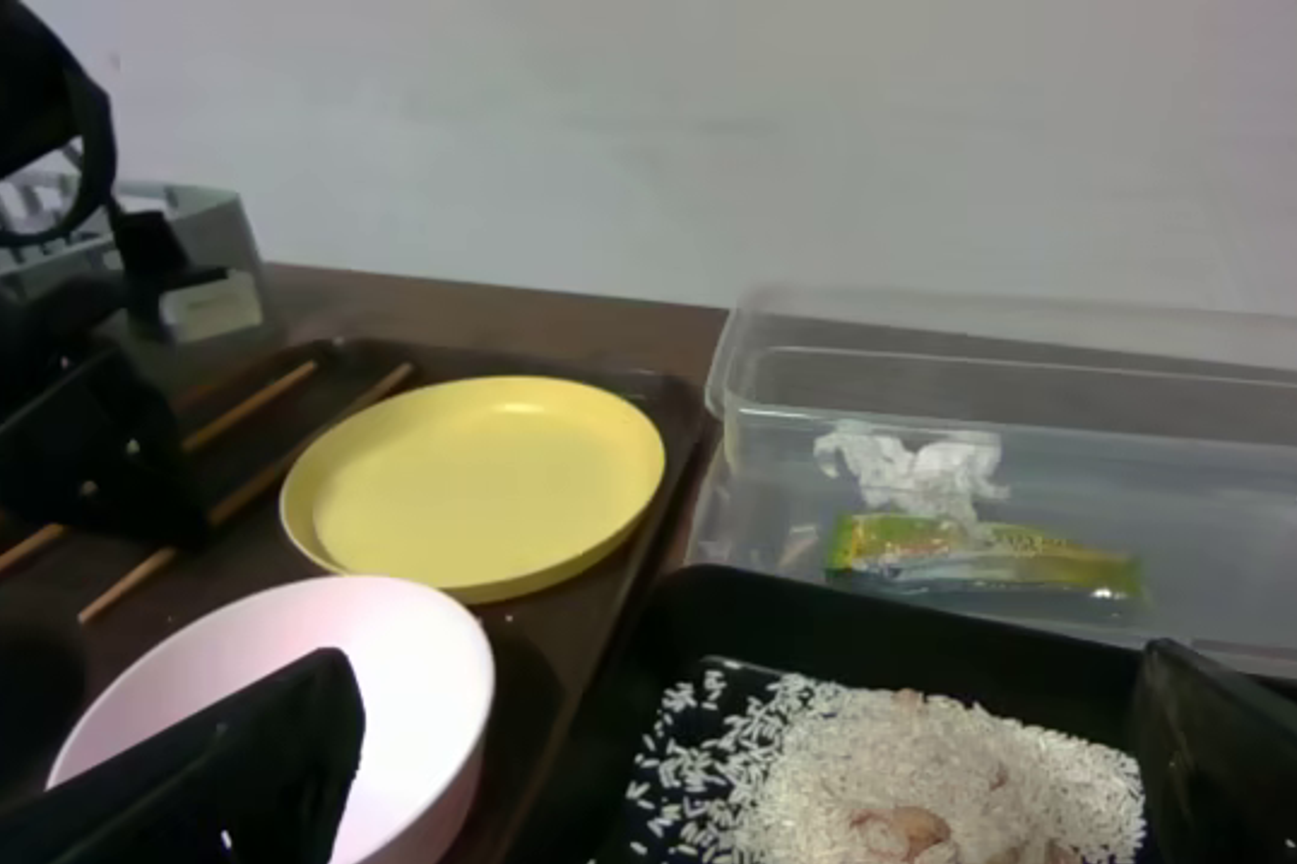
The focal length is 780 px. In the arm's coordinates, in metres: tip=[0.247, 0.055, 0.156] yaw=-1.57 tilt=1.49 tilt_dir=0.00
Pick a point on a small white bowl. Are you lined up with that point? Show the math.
Small white bowl: at (407, 636)
Spot straight below the gripper: below the picture
Offset right in the picture ~ -0.114 m
Offset up in the picture ~ 0.134 m
Picture right, in the arm's axes = (cos(yaw), sin(yaw)) = (cos(-1.57), sin(-1.57)) = (0.001, -1.000)
Picture up, in the arm's axes = (-sin(yaw), cos(yaw)) = (1.000, 0.001)
Move = offset right * picture right + offset up * picture up = -0.114 * (0.001, -1.000) + 0.134 * (1.000, 0.001) = (0.134, 0.114) m
Goal = tip + move = (0.247, 0.055) + (0.134, 0.114) = (0.381, 0.169) m
Length of the move = sqrt(0.134**2 + 0.114**2) = 0.176 m
Lined up (within 0.02 m)? 0.176 >= 0.02, so no
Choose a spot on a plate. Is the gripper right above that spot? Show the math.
Plate: at (477, 484)
Spot straight below the gripper: below the picture
Offset right in the picture ~ -0.135 m
Offset up in the picture ~ 0.273 m
Picture right, in the arm's axes = (cos(yaw), sin(yaw)) = (cos(-1.57), sin(-1.57)) = (0.001, -1.000)
Picture up, in the arm's axes = (-sin(yaw), cos(yaw)) = (1.000, 0.001)
Move = offset right * picture right + offset up * picture up = -0.135 * (0.001, -1.000) + 0.273 * (1.000, 0.001) = (0.273, 0.135) m
Goal = tip + move = (0.247, 0.055) + (0.273, 0.135) = (0.520, 0.190) m
Length of the move = sqrt(0.273**2 + 0.135**2) = 0.305 m
Lined up (within 0.02 m)? 0.305 >= 0.02, so no
